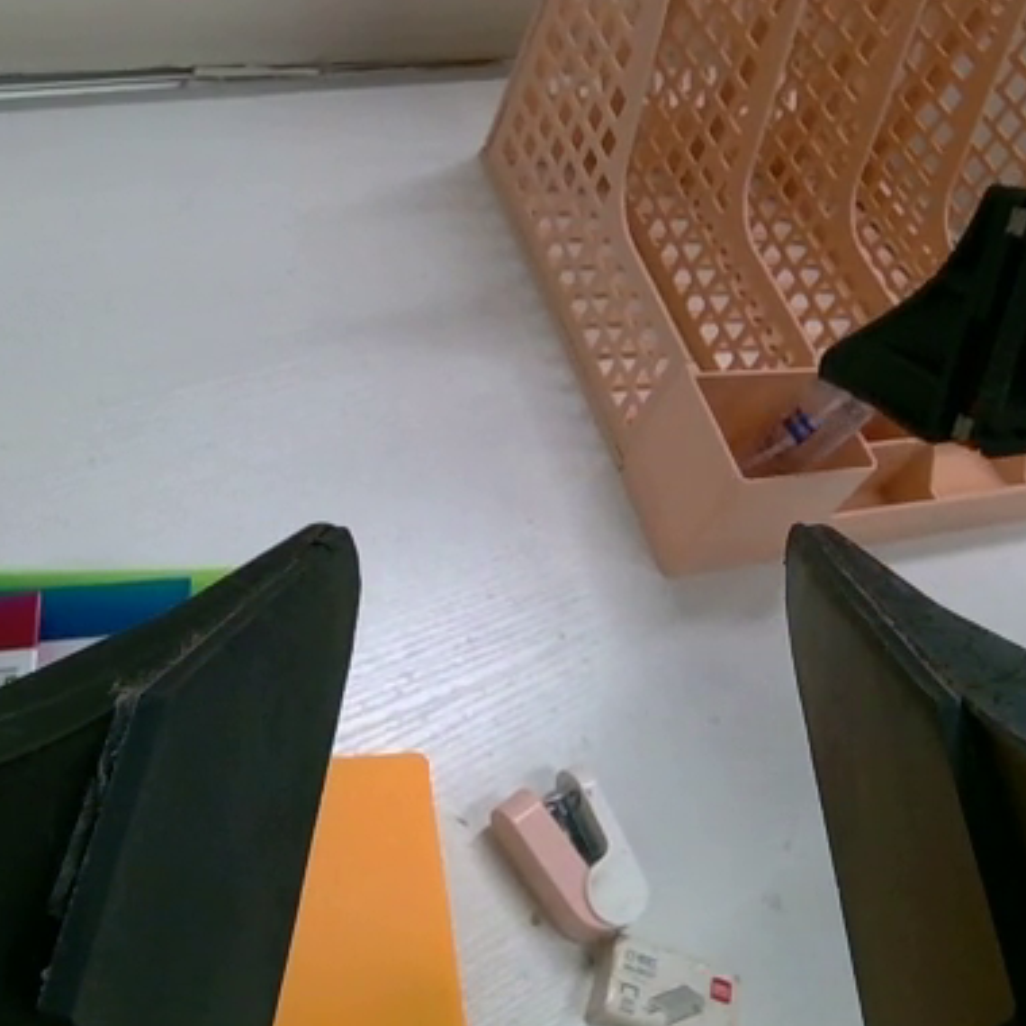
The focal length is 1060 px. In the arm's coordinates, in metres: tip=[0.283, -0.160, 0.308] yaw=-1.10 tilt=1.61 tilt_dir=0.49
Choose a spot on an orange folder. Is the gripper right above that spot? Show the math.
Orange folder: pixel (371, 992)
Going straight down, the gripper lands at: (284, 1022)
Gap right in the picture ≈ 0.023 m
Gap up in the picture ≈ 0.004 m
Picture right, in the arm's axes = (cos(yaw), sin(yaw)) = (cos(-1.10), sin(-1.10)) = (0.454, -0.891)
Picture up, in the arm's axes = (-sin(yaw), cos(yaw)) = (0.891, 0.454)
Move = gap right · picture right + gap up · picture up = 0.023 · (0.454, -0.891) + 0.004 · (0.891, 0.454) = (0.014, -0.019) m
Goal = tip + move = (0.283, -0.160) + (0.014, -0.019) = (0.297, -0.179) m
Length of the move = √(0.014² + (-0.019)²) = 0.024 m
Lined up (within 0.02 m)? 0.024 ≥ 0.02, so no
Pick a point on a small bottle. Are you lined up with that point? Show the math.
Small bottle: pixel (822, 425)
Going straight down, the gripper lands at: (284, 1022)
Gap right in the picture ≈ 0.184 m
Gap up in the picture ≈ 0.242 m
Picture right, in the arm's axes = (cos(yaw), sin(yaw)) = (cos(-1.10), sin(-1.10)) = (0.454, -0.891)
Picture up, in the arm's axes = (-sin(yaw), cos(yaw)) = (0.891, 0.454)
Move = gap right · picture right + gap up · picture up = 0.184 · (0.454, -0.891) + 0.242 · (0.891, 0.454) = (0.299, -0.054) m
Goal = tip + move = (0.283, -0.160) + (0.299, -0.054) = (0.582, -0.214) m
Length of the move = √(0.299² + (-0.054)²) = 0.304 m
Lined up (within 0.02 m)? 0.304 ≥ 0.02, so no
